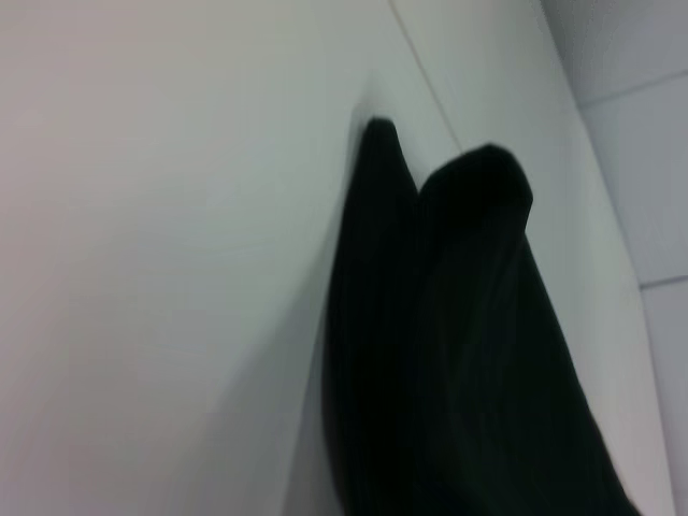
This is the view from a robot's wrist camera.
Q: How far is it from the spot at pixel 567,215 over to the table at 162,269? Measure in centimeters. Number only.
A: 60.0
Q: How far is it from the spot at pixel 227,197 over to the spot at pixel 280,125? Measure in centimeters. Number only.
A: 4.7
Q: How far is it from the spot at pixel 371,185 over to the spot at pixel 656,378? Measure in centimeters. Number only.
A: 94.2
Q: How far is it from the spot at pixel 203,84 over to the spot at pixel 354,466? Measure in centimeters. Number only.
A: 12.7
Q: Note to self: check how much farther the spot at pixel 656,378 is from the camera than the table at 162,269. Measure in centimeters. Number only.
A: 88.2
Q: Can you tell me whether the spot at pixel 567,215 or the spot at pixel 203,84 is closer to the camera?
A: spot at pixel 203,84
